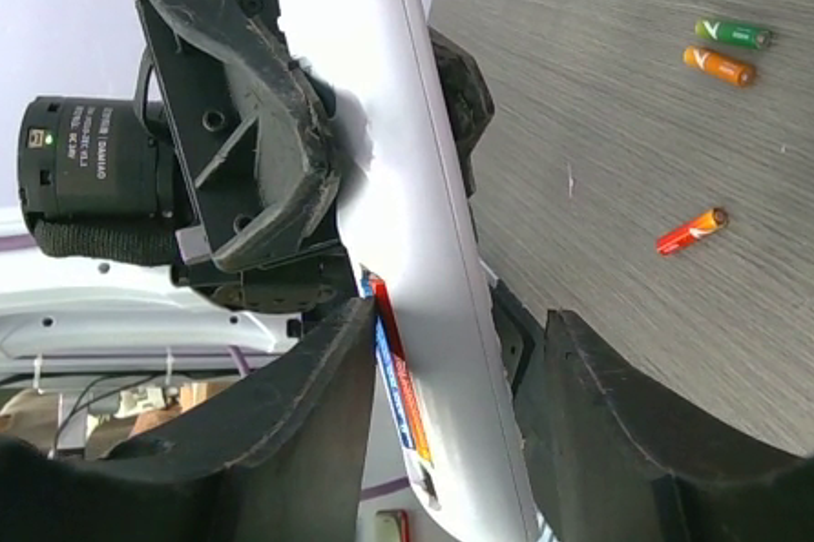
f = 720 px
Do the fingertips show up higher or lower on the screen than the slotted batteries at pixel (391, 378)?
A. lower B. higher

B

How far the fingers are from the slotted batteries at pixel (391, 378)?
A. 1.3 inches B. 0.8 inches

B

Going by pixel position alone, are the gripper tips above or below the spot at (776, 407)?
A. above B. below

A

